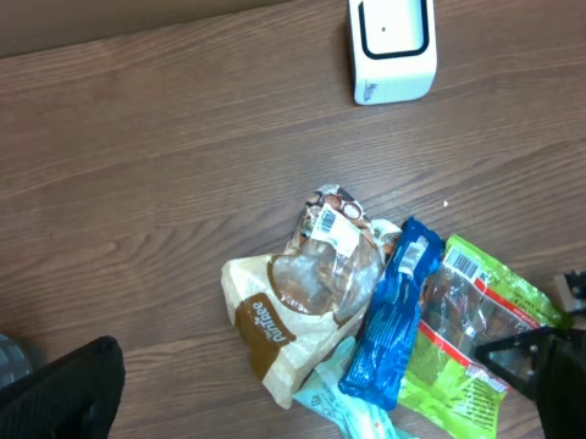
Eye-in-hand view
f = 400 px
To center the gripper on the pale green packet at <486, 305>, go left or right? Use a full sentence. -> In the photo, the pale green packet at <486, 305> is found to the right of the gripper.
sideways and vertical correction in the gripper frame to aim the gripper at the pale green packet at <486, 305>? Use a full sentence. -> Aligning the claw with the pale green packet at <486, 305> in the gripper's frame takes 169 mm to the right and 188 mm down.
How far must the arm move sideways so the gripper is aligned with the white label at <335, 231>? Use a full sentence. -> Taken left-right from the claw, the white label at <335, 231> is located 11 mm to the right.
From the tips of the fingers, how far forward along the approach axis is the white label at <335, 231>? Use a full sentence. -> Only counting the approach direction, the white label at <335, 231> is forward of the fingertip plane by 307 mm.
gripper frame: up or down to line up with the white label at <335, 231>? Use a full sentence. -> In gripper coordinates, pointing straight at the white label at <335, 231> requires the gripper to move down.
